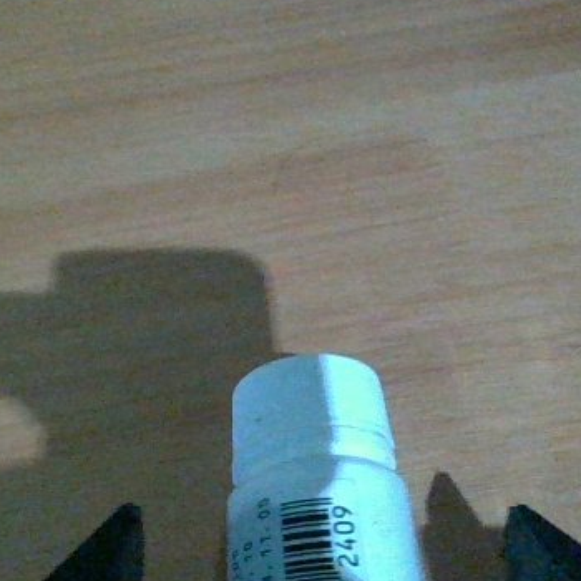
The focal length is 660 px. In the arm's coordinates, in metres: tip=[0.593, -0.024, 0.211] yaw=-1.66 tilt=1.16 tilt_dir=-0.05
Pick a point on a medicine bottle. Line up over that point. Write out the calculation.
Medicine bottle: at (332, 556)
Spot straight below the gripper: (317, 529)
Error right in the image ≈ 0.002 m
Error up in the image ≈ -0.006 m
Image right, in the arm's axes = (cos(yaw), sin(yaw)) = (cos(-1.66), sin(-1.66)) = (-0.089, -0.996)
Image up, in the arm's axes = (-sin(yaw), cos(yaw)) = (0.996, -0.089)
Move = error right · image right + error up · image up = 0.002 · (-0.089, -0.996) + (-0.006) · (0.996, -0.089) = (-0.006, -0.001) m
New position = tip + move = (0.593, -0.024) + (-0.006, -0.001) = (0.587, -0.025) m
Length of the move = √((-0.006)² + (-0.001)²) = 0.006 m
Already lined up (within 0.02 m)? 0.006 < 0.02, so yes
